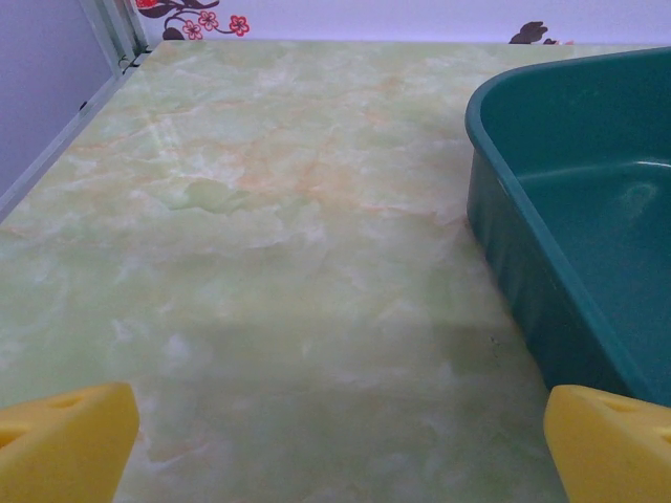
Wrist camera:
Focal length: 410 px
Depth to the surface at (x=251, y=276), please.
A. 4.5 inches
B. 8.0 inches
B
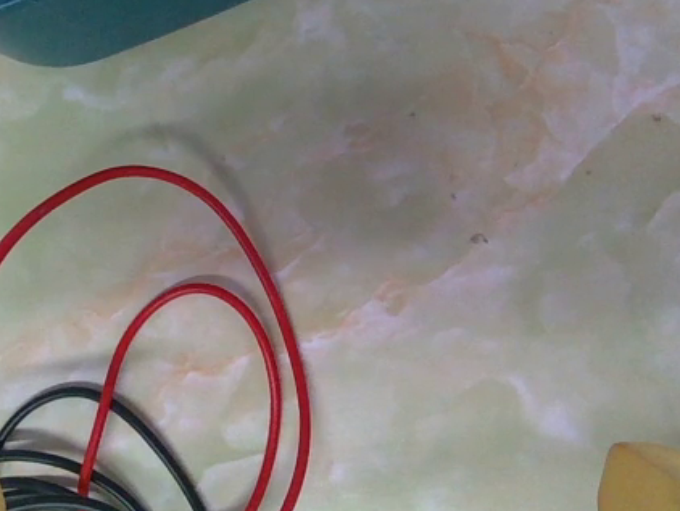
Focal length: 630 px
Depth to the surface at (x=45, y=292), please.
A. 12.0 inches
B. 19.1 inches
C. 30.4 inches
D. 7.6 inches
D
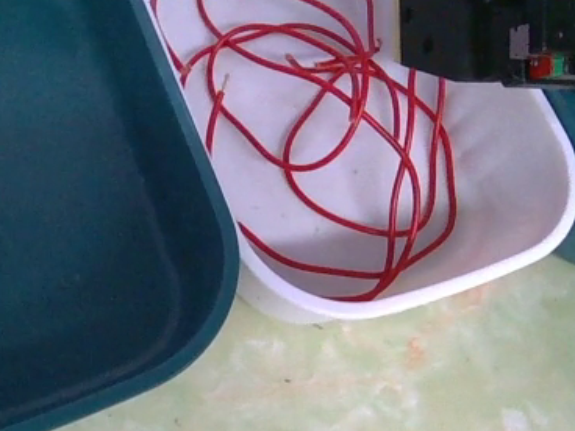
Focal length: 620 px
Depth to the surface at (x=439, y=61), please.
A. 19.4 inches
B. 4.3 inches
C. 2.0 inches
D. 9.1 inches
D
